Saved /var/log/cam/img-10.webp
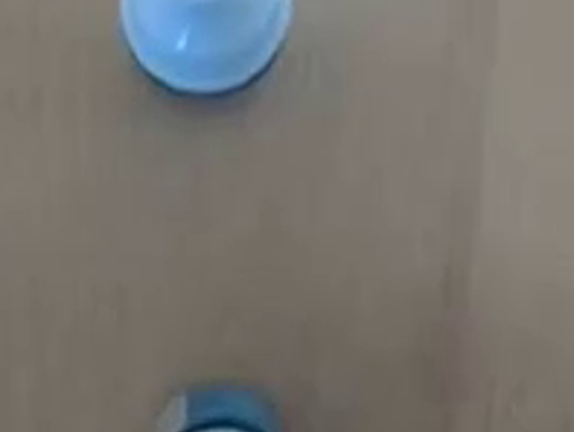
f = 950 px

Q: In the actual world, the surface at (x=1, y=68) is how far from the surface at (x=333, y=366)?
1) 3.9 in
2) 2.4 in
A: 2) 2.4 in
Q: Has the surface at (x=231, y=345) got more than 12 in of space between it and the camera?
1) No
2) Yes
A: 1) No
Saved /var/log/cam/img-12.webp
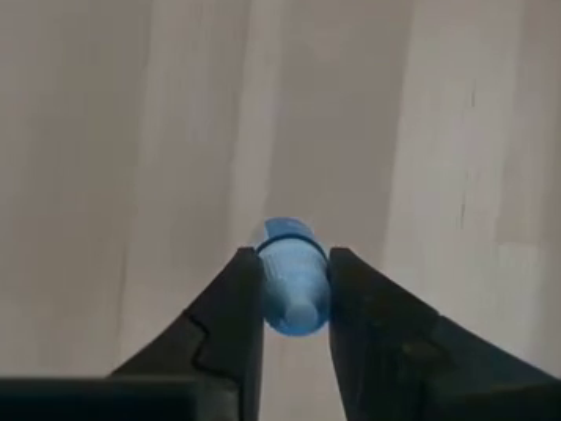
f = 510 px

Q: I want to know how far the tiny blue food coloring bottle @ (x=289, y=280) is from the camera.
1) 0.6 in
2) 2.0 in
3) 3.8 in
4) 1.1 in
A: 3) 3.8 in
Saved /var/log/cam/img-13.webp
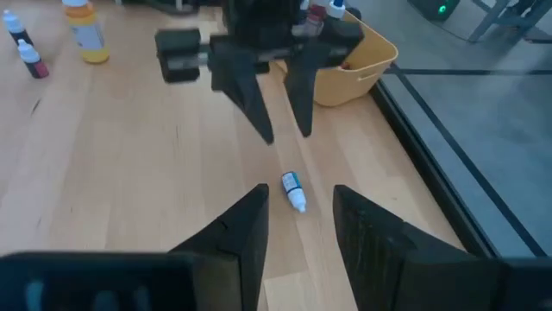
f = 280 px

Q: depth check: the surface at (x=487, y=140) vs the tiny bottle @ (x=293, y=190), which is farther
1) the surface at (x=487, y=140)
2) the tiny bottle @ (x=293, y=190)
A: 1) the surface at (x=487, y=140)
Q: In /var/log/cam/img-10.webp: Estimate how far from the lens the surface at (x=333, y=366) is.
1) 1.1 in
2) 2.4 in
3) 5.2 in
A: 3) 5.2 in
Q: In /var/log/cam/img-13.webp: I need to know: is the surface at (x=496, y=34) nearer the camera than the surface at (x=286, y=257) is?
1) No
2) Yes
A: 1) No
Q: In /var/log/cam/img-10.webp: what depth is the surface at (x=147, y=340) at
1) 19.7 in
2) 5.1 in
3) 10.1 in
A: 2) 5.1 in
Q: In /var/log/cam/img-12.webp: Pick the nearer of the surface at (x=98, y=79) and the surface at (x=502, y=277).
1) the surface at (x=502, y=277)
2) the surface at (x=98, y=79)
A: 2) the surface at (x=98, y=79)
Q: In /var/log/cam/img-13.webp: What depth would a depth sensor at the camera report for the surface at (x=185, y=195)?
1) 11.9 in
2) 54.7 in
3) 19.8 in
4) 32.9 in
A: 1) 11.9 in
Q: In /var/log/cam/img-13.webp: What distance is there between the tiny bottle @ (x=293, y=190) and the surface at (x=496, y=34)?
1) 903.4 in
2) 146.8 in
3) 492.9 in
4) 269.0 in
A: 2) 146.8 in
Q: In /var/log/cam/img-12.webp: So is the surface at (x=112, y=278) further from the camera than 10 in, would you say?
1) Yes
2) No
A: 2) No
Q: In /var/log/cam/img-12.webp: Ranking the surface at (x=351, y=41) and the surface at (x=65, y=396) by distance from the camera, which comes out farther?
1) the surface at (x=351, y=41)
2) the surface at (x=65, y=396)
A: 1) the surface at (x=351, y=41)
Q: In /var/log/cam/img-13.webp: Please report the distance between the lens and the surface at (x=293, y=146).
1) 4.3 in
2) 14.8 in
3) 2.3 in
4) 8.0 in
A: 2) 14.8 in
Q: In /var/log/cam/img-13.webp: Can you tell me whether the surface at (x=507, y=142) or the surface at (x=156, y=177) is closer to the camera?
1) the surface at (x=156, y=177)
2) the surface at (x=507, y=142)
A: 1) the surface at (x=156, y=177)
